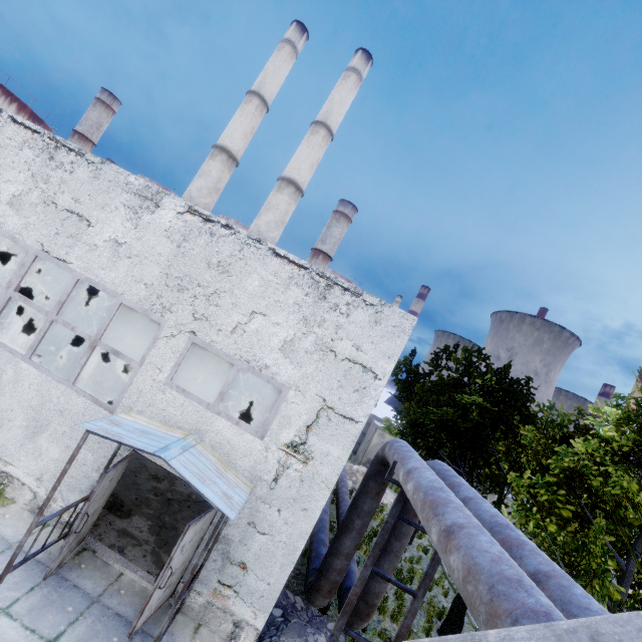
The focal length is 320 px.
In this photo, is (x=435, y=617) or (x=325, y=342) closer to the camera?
(x=325, y=342)

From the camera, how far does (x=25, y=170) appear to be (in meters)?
8.33

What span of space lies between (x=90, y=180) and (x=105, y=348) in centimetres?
437

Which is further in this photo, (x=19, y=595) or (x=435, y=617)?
(x=435, y=617)

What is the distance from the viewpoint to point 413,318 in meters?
7.43

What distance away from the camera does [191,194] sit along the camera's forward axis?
93.4 feet

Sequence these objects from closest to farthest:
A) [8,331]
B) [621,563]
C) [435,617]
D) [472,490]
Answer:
[472,490]
[621,563]
[435,617]
[8,331]

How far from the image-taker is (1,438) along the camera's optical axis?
7484 millimetres

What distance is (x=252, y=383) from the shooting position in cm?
1973

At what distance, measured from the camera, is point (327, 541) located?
9922mm

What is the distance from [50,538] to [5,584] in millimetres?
1244

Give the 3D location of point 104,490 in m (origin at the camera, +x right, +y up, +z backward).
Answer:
(-4.48, -3.50, -6.65)

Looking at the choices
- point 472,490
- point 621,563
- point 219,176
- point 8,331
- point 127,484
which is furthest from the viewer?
point 219,176

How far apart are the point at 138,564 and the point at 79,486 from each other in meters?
2.22

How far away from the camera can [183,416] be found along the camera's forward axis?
7.38 meters

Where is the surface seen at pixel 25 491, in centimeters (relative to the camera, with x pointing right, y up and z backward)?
(-673, -387, -731)

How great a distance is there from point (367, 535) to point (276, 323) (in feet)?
36.5

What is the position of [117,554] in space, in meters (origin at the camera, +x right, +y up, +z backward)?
(-4.59, -5.26, -7.25)

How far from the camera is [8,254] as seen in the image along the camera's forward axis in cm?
1612

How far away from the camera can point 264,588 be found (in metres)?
6.85

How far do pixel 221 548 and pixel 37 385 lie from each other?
5.71 m

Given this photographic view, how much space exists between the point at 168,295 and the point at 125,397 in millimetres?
2568

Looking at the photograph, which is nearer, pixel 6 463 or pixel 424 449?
pixel 6 463
